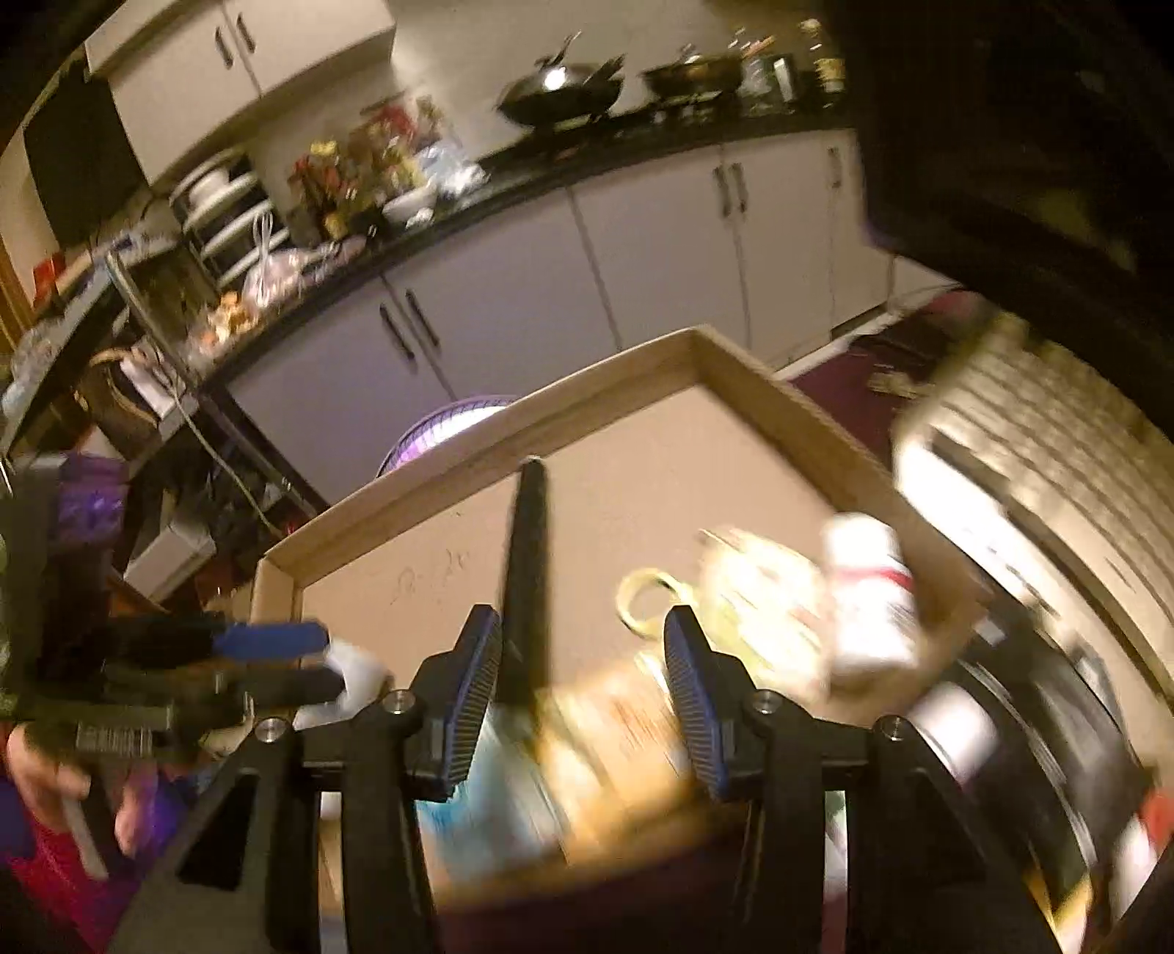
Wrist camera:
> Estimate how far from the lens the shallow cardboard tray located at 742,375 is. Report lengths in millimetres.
Around 215 millimetres.
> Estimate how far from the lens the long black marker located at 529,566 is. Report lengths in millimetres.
Around 185 millimetres.
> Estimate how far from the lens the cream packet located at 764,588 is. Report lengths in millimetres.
Around 145 millimetres.
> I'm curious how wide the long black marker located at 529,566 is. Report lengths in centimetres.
About 2.0 centimetres across.
